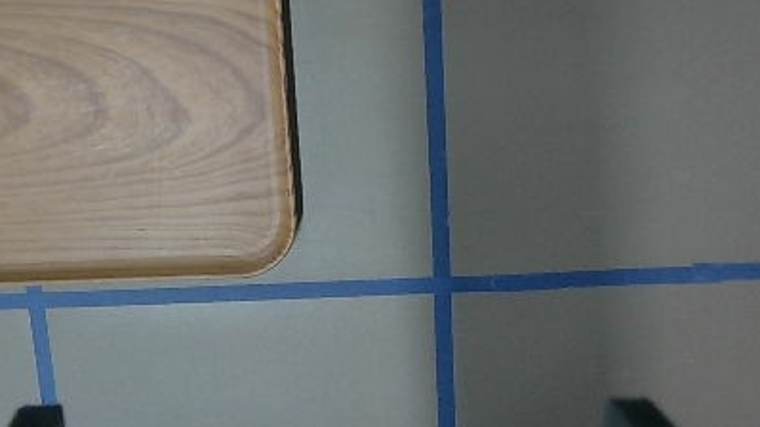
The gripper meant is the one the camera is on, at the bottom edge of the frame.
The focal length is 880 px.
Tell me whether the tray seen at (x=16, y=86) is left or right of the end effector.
Left.
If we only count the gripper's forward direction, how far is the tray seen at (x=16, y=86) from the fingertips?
0.354 meters.
